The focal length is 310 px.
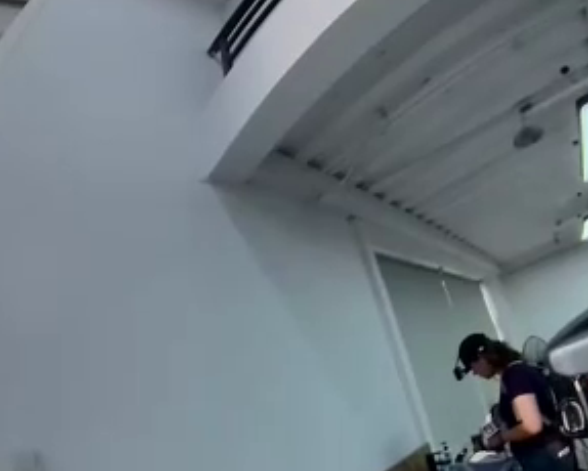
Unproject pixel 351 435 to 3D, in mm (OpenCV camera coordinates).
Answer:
(249, 917, 1209)

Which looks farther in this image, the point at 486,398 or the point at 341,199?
the point at 486,398

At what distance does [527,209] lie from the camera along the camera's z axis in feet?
9.685

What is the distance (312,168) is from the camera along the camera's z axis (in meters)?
2.049

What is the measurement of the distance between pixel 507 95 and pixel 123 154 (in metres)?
2.050

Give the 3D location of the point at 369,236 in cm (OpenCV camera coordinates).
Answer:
(56.2, -0.7, 232.2)

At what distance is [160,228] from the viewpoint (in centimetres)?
125.9

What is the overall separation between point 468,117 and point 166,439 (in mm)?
2281

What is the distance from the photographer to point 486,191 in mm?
2570

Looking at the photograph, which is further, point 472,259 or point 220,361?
point 472,259

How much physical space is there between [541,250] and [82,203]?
16.881 feet

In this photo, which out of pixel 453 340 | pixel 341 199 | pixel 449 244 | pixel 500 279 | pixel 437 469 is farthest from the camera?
pixel 500 279

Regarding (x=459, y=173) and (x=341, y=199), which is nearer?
(x=341, y=199)

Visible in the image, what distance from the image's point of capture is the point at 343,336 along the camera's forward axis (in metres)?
1.548

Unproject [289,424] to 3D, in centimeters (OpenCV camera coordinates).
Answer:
(-3.8, 74.4, 107.9)

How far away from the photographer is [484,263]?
3.838 m

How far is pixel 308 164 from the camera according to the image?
203.9 cm

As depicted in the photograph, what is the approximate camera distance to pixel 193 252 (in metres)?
1.291

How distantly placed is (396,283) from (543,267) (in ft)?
10.035

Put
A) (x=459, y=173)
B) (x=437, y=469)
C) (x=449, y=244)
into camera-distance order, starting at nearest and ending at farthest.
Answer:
(x=437, y=469) < (x=459, y=173) < (x=449, y=244)

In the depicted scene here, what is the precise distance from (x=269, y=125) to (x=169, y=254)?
0.681m

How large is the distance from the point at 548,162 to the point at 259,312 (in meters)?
2.711

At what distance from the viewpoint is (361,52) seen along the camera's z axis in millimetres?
1163
